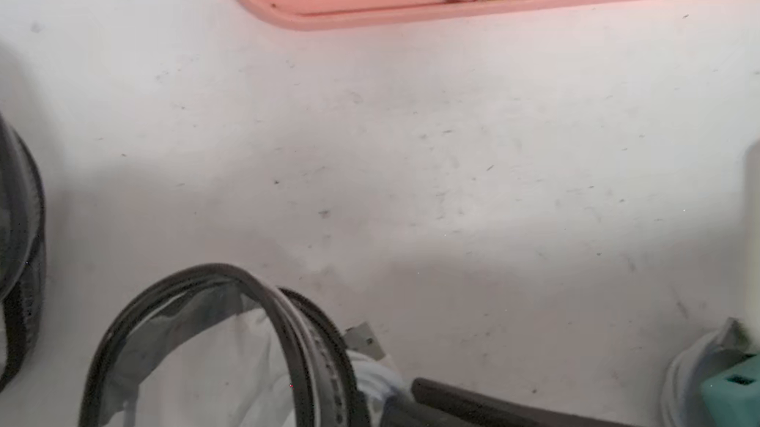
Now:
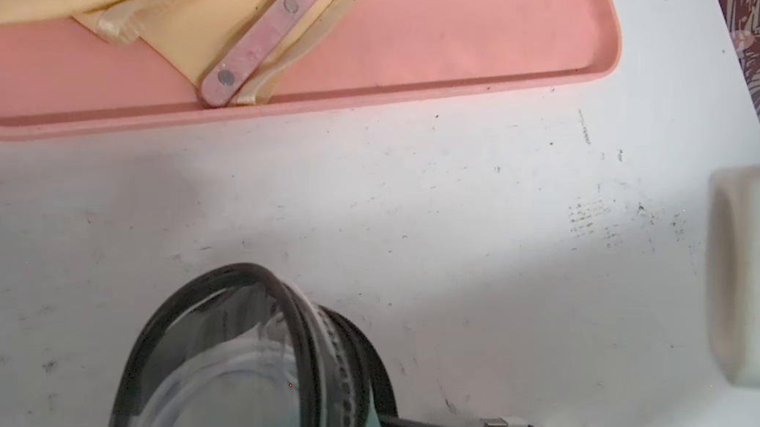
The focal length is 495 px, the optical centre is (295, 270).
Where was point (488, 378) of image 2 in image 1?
[729, 288]
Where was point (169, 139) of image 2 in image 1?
[421, 35]
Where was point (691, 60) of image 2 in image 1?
out of view
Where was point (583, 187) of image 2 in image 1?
out of view
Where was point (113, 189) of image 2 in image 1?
[375, 75]
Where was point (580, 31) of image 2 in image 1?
out of view
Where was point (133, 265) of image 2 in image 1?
[388, 140]
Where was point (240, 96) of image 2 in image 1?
out of view
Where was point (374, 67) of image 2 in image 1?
out of view
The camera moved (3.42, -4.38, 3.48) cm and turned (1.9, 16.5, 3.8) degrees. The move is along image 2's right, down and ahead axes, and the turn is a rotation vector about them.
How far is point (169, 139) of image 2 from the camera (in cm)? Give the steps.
Match in image 1: (421, 35)
Lens distortion: small, but non-square pixels can throw off triangulation
Depth by eye ≈ 19.6 cm
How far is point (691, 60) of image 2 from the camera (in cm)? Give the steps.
Match in image 1: out of view, so can't triangulate
Depth by eye ≈ 37.1 cm
